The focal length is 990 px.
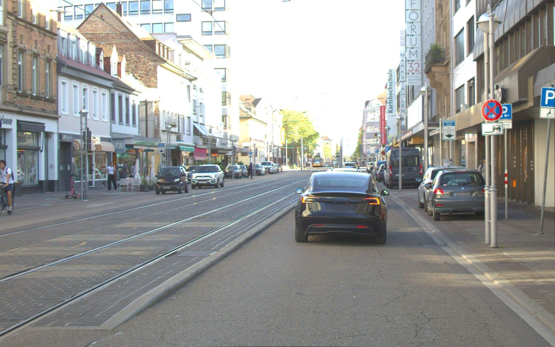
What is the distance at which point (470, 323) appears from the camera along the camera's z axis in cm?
1022

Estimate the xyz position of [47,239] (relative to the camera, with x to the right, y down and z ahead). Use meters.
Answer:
(-4.76, 1.44, 20.71)

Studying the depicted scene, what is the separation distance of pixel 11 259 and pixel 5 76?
32.3 metres

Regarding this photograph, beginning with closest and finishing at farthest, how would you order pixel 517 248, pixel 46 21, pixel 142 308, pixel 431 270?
pixel 142 308, pixel 431 270, pixel 517 248, pixel 46 21

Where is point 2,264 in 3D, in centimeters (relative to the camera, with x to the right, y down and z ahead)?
(-422, 145, 1531)

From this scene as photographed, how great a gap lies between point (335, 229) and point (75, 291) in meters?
7.60

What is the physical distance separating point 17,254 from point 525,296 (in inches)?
360

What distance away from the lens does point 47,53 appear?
53.7m

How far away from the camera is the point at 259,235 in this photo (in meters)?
21.3

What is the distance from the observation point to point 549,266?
15.7 m

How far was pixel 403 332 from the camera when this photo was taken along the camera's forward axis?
9611 millimetres

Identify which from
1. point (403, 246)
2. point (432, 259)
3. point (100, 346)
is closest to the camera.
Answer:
point (100, 346)

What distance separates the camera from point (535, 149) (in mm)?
35013

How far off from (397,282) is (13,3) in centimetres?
3867

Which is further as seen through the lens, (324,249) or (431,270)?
(324,249)

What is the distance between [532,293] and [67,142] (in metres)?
47.4

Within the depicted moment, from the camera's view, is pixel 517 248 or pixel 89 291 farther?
pixel 517 248

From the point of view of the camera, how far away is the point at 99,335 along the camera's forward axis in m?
8.85

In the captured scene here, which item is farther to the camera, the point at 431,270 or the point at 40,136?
the point at 40,136

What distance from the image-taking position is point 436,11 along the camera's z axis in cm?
7936

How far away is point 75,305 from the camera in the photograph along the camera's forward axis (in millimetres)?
10829

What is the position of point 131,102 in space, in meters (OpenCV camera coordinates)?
(-10.70, -4.95, 73.41)

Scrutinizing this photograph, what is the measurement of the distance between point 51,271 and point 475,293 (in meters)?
6.01
